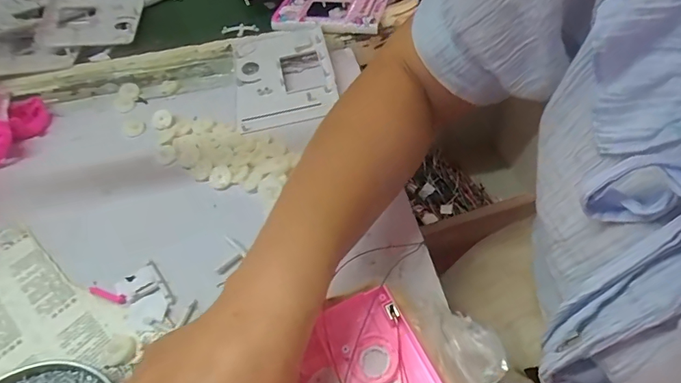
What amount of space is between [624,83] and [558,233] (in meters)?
0.10

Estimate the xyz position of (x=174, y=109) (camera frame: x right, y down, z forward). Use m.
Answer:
(-0.191, -0.096, 0.522)

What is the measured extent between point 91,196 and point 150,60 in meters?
0.21

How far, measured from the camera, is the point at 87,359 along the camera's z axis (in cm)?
34.6

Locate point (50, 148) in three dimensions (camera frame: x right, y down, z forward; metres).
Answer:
(-0.316, -0.048, 0.500)

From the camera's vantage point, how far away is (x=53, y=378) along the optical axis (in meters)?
0.32

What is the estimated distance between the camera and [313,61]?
0.55m

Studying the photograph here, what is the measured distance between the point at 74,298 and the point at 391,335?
10.53 inches

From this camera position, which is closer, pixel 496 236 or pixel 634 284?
pixel 634 284

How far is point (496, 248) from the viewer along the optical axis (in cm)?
45.7

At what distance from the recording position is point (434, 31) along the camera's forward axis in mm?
298

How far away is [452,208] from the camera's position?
81.5 centimetres

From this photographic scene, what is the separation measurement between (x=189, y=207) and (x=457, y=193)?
0.56m

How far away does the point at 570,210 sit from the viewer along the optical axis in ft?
0.86

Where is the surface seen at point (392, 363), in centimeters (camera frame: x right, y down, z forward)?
(3.4, 11.0, 28.8)

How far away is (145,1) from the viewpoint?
659 mm

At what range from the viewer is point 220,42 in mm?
576

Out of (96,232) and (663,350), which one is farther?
(96,232)

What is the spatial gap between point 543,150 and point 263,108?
1.028 ft

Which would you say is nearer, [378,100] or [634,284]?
[634,284]

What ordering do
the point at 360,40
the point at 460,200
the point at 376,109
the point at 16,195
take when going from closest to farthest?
the point at 376,109 < the point at 16,195 < the point at 360,40 < the point at 460,200

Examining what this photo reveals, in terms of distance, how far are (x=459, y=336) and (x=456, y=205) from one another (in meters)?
0.55

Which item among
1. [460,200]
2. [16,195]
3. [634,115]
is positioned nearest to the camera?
[634,115]
